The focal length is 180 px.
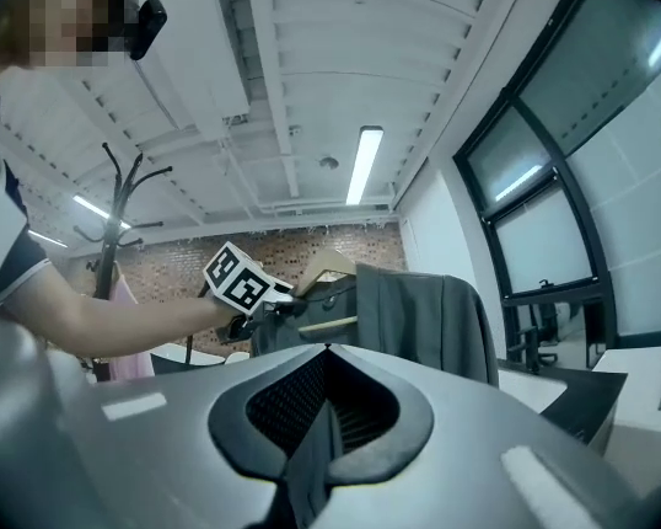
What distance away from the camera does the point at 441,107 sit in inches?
51.35

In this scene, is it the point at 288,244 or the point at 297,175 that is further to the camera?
the point at 288,244

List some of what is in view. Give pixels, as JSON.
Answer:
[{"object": "coat rack", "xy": [124, 188]}]

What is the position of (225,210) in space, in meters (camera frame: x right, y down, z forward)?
(-1.867, -0.939, 2.958)

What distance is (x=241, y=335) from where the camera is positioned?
30.5 cm

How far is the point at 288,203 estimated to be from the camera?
2.519 metres

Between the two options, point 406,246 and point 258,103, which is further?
point 406,246

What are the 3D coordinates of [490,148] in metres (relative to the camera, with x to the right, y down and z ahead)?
(1.613, -1.153, 1.307)

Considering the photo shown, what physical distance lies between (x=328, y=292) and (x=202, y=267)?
125.05 inches

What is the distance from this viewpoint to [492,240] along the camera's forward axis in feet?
4.777

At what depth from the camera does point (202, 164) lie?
6.124ft

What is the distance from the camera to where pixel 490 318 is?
4.350ft

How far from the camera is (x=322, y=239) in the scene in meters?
2.922

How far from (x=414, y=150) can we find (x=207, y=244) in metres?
3.453

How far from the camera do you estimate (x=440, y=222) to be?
6.167ft

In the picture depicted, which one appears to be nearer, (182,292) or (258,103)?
(258,103)

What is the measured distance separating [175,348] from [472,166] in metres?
4.655

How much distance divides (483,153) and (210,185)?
3448mm
